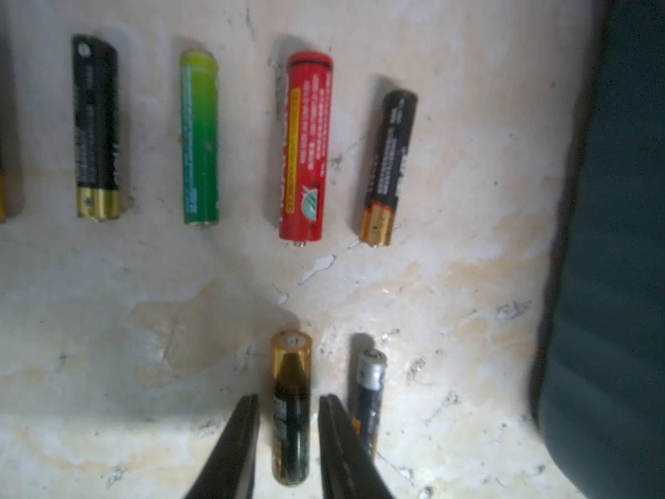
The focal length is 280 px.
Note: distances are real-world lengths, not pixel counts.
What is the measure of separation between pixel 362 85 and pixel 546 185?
0.076m

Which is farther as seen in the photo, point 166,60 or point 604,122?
point 604,122

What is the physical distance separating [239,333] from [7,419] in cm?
8.1

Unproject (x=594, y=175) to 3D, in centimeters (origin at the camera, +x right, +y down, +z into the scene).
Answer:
(8.3, -2.2, 10.1)

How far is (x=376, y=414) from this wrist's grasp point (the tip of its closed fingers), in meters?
0.030

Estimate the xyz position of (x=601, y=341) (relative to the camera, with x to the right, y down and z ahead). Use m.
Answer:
(0.082, 0.027, 0.098)

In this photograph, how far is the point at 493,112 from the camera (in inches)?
4.04

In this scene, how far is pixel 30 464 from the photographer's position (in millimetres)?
83

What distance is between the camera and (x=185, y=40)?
0.246 feet

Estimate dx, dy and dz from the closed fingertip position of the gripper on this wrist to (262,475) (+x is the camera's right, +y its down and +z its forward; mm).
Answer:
(-15, 32, 11)

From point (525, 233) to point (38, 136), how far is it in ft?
0.535

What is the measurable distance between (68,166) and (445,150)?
0.119 m

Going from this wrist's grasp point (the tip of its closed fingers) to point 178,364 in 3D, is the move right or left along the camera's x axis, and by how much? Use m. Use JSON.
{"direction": "left", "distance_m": 0.040}

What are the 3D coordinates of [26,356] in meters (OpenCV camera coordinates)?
(-0.099, 0.032, 0.077)

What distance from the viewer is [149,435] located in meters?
0.092

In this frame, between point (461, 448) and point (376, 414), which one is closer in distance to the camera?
point (376, 414)

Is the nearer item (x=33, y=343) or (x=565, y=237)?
(x=33, y=343)

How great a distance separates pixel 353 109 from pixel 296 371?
80 mm

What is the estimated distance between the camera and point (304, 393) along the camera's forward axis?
0.090m

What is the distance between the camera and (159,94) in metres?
0.075

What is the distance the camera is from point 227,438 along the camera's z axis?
71mm

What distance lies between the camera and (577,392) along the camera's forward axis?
0.105 m

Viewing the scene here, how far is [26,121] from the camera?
67 millimetres

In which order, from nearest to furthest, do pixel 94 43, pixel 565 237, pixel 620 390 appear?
pixel 94 43
pixel 620 390
pixel 565 237

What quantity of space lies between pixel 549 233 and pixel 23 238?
17.9cm

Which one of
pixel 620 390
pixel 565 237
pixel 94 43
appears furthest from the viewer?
pixel 565 237

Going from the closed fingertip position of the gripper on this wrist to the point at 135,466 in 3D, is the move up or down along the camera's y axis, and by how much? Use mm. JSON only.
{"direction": "down", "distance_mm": 24}
